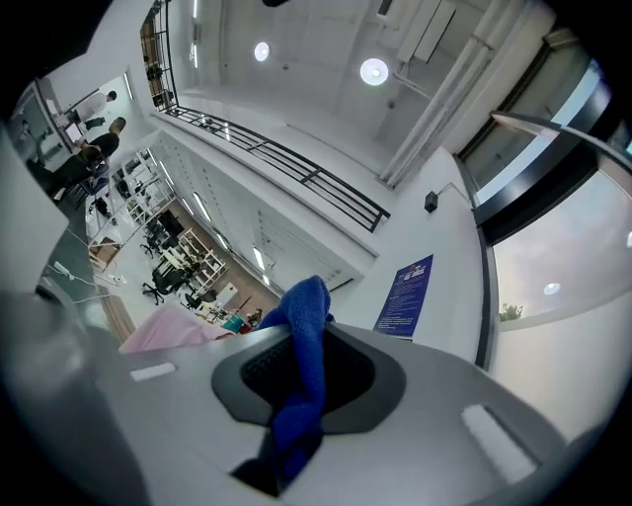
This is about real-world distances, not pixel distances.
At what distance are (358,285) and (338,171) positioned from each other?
2.158 m

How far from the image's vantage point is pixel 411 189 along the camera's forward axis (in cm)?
198.2

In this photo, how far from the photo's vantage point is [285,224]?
1709mm

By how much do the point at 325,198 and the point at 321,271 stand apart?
4.263ft

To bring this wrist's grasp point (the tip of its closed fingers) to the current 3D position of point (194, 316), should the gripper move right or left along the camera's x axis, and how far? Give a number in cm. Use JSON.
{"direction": "left", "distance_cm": 22.8}

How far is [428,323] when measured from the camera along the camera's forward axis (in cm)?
44.9

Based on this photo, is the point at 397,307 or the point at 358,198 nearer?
the point at 397,307

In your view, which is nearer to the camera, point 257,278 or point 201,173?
point 201,173

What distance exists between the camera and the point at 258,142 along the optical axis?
248.1cm

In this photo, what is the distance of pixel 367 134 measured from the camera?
100.89 inches

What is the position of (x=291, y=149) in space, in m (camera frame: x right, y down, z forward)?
(-0.478, -1.995, 2.611)

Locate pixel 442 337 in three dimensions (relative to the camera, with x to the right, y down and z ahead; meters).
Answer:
(0.413, 0.283, 0.357)

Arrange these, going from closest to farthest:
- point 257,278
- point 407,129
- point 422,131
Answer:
point 422,131 < point 407,129 < point 257,278

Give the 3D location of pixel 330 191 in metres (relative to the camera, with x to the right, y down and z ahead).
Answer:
(0.225, -0.930, 2.242)

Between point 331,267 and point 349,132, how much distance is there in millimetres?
2866

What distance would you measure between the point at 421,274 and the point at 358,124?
3.308m

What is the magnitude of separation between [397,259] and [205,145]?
3264 millimetres

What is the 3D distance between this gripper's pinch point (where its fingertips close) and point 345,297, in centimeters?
165.7

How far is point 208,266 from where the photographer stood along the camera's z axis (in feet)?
16.967

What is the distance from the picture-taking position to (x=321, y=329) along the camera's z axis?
0.088 meters

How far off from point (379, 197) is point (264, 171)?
2.010m

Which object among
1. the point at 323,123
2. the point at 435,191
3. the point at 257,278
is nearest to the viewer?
the point at 435,191

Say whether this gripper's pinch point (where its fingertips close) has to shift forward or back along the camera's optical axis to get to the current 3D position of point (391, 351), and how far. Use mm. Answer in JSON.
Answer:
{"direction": "back", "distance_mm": 45}

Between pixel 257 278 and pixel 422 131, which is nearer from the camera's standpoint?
pixel 422 131

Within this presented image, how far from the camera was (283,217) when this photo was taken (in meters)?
1.634

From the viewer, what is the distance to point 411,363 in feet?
0.165

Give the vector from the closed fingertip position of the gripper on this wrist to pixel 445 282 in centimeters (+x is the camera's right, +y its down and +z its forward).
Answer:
(54.1, 7.7, 38.7)
